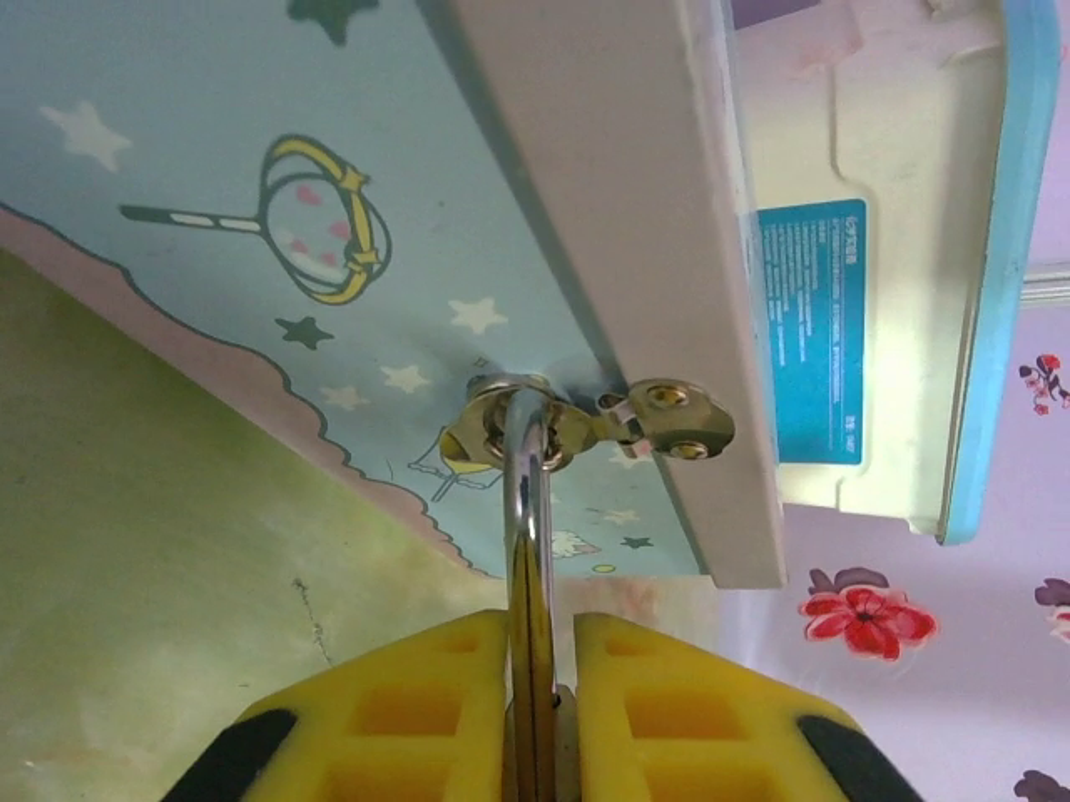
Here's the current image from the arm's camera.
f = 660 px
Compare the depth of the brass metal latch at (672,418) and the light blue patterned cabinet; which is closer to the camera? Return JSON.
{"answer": "light blue patterned cabinet"}
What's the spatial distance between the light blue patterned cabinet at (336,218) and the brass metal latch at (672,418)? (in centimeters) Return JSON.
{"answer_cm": 4.6}
